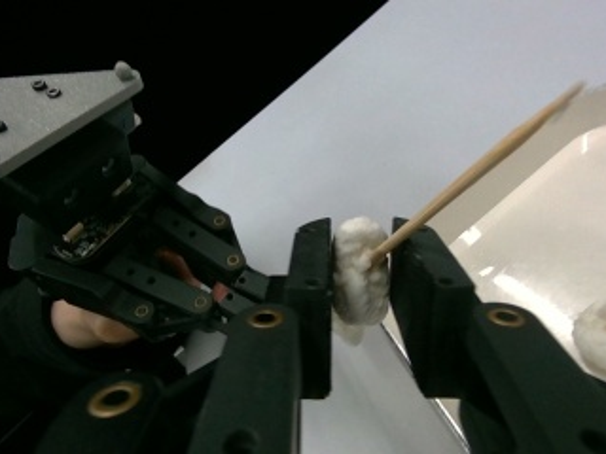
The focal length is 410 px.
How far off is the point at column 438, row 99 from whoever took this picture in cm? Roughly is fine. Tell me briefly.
Around 28 cm.
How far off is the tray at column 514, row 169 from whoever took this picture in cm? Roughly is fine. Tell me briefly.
Around 19 cm.
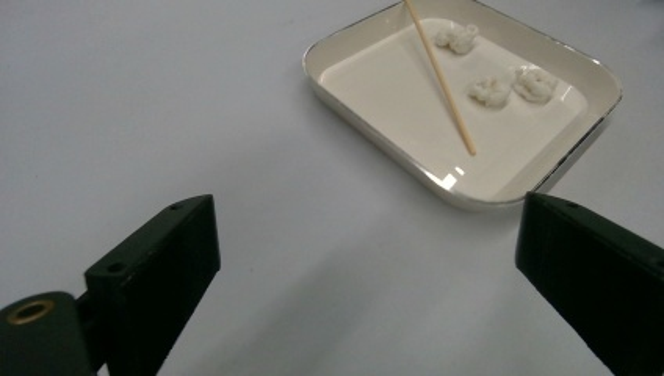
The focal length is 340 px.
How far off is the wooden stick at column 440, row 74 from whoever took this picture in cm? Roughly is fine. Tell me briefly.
Around 22 cm.
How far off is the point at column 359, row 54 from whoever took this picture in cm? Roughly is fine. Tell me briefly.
Around 23 cm.
